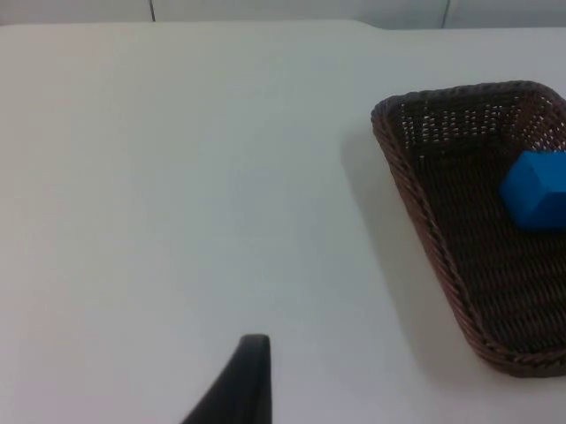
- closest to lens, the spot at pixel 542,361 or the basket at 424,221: the spot at pixel 542,361
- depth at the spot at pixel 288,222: 0.511 m
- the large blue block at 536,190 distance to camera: 0.469 m
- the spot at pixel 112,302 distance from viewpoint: 0.448 m
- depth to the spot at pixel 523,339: 0.431 m
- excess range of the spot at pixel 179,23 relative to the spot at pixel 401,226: 0.218 m
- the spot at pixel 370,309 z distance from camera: 0.452 m
